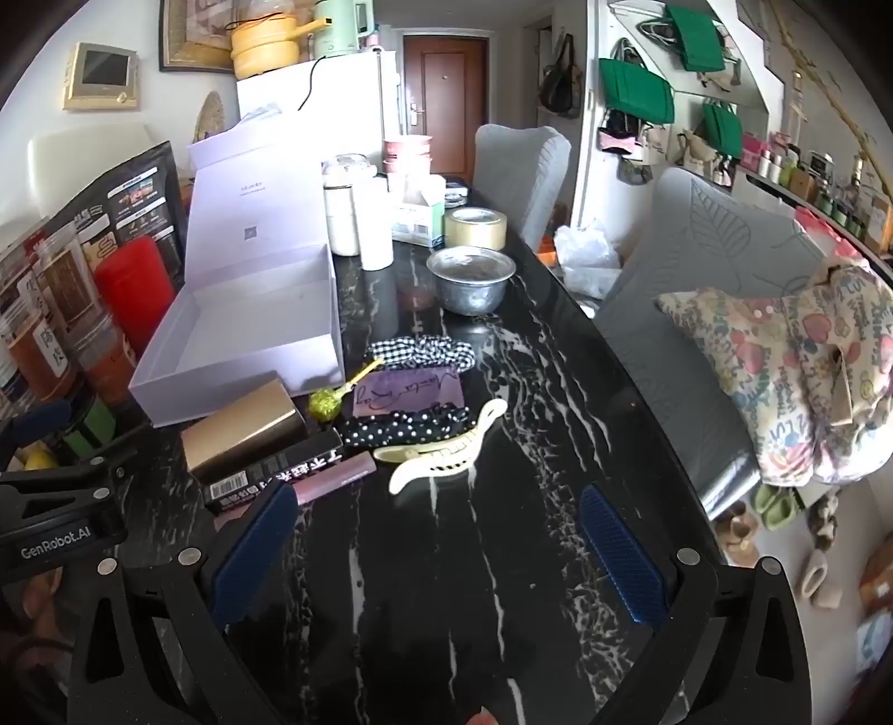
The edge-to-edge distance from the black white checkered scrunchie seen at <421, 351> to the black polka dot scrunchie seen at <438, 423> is 57 mm.
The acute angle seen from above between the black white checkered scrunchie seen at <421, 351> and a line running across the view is 4°.
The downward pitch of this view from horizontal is 42°.
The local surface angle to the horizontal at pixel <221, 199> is 40°.
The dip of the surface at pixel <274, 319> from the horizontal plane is 1°.
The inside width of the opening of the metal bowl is 88 mm.
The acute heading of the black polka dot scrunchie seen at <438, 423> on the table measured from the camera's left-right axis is 5°.
